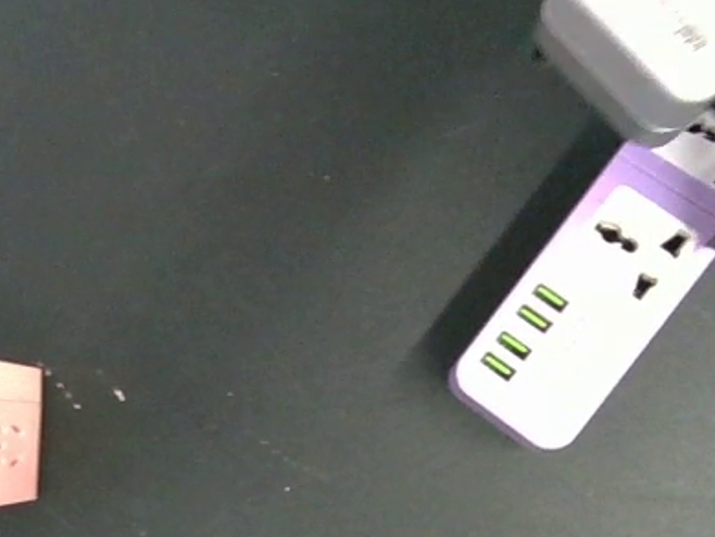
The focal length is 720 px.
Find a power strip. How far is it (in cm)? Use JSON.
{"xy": [627, 255], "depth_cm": 25.8}
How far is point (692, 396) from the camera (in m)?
0.277
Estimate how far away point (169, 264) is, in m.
0.319
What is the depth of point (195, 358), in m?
0.313
